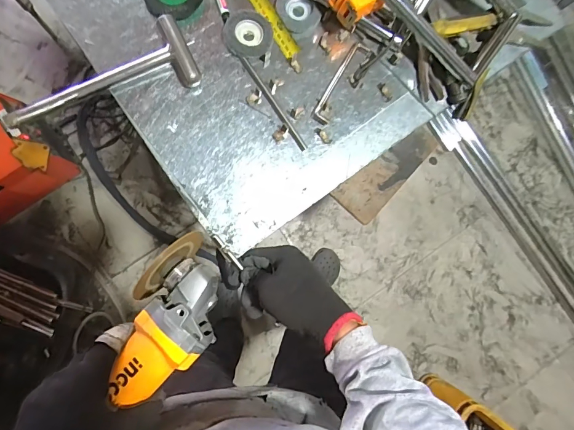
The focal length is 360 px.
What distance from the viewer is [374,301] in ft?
4.702

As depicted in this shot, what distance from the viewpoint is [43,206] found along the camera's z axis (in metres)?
1.242

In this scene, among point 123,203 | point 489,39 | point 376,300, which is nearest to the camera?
point 489,39

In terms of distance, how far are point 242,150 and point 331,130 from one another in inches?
4.91

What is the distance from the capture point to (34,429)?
11.57 inches

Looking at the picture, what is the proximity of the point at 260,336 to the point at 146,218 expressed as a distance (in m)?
0.617

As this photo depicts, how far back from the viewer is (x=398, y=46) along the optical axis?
509 millimetres

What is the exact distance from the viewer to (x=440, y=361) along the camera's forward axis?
1.462 metres

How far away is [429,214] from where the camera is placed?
1485 mm

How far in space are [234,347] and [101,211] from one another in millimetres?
675

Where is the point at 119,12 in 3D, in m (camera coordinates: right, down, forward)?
(-0.225, -0.272, 0.468)

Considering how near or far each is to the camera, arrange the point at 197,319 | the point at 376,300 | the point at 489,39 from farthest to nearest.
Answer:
the point at 376,300 > the point at 489,39 > the point at 197,319

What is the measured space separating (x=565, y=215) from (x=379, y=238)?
774 mm

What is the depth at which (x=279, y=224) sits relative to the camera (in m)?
0.478

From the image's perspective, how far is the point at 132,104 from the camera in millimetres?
459

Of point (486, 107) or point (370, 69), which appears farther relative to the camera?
point (486, 107)

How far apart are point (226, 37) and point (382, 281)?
1.171m

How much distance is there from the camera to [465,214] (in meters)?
1.499

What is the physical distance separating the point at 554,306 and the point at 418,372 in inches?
24.49

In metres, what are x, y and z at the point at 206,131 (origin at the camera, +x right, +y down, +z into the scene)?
(-0.108, -0.111, 0.472)

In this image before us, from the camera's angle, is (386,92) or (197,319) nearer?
(197,319)

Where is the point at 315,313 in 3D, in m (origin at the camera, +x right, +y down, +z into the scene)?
(0.030, 0.107, 0.394)

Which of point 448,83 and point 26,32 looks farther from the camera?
point 26,32
